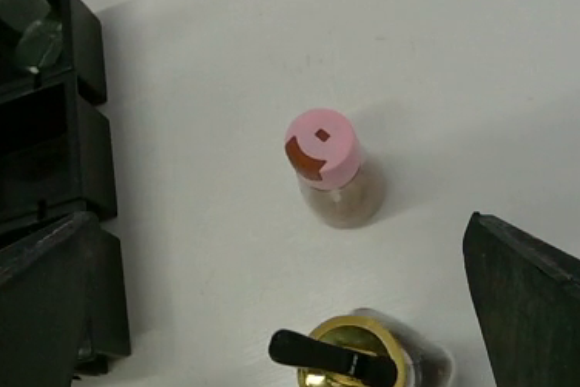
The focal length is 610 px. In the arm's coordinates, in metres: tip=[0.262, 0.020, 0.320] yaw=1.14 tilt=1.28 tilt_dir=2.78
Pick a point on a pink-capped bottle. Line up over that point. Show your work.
Pink-capped bottle: at (343, 185)
Spot straight below the gripper: (401, 345)
Error right in the image ≈ -0.024 m
Error up in the image ≈ 0.099 m
Image right, in the arm's axes = (cos(yaw), sin(yaw)) = (cos(1.14), sin(1.14)) = (0.418, 0.909)
Image up, in the arm's axes = (-sin(yaw), cos(yaw)) = (-0.909, 0.418)
Move = error right · image right + error up · image up = -0.024 · (0.418, 0.909) + 0.099 · (-0.909, 0.418) = (-0.100, 0.020) m
Target = tip + move = (0.262, 0.020) + (-0.100, 0.020) = (0.162, 0.040) m
Distance to move = √((-0.100)² + 0.020²) = 0.102 m
Lined up before the move (within 0.02 m)? 0.102 ≥ 0.02, so no
